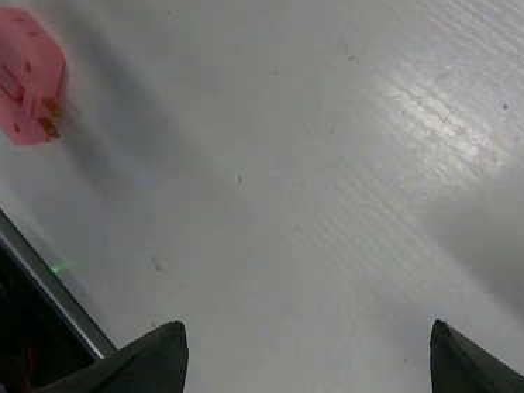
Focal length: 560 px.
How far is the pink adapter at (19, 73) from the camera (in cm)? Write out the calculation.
Real span ~ 7.1 cm
Endpoints: (14, 142), (25, 12)
Span in pixels = sqrt((25 - 14)**2 + (142 - 12)**2) = 130 px
Distance = focal length * real span / span in pixels = 560 * 7.1 / 130 = 30.6 cm
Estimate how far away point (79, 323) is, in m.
0.363
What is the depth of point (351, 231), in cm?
22.3
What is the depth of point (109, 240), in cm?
32.0
